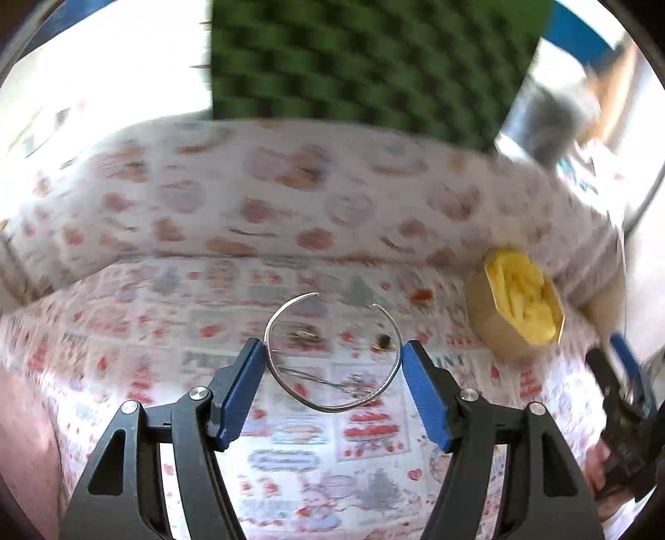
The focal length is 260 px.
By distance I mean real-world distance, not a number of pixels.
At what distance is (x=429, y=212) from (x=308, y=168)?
0.11 m

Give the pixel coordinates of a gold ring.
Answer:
(306,335)

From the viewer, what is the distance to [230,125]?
0.433 feet

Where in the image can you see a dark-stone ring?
(385, 342)

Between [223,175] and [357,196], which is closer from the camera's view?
[223,175]

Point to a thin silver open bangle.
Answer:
(333, 408)

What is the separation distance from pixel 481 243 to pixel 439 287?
0.237 ft

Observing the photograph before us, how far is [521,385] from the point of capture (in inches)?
7.40

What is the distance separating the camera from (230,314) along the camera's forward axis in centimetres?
19.8

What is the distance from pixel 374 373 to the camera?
0.19 m

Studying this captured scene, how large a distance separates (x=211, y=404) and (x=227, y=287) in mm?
155

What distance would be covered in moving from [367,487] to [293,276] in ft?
0.61

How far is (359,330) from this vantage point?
0.689ft

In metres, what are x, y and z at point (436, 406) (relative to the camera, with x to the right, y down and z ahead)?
(0.036, 0.044, 0.073)

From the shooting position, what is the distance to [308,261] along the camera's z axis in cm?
24.3

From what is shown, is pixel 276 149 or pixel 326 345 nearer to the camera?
pixel 276 149

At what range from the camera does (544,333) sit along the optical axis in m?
0.19

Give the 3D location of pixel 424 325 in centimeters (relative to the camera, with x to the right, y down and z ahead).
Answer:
(8.5, 4.5, 22.0)

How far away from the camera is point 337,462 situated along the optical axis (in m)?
0.14

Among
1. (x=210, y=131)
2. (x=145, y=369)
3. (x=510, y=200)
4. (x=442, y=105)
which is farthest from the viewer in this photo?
(x=510, y=200)

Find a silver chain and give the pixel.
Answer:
(355, 385)

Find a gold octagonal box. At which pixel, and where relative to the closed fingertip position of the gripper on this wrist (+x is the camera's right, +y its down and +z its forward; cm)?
[491,328], offset (15.1, 1.4, 7.3)
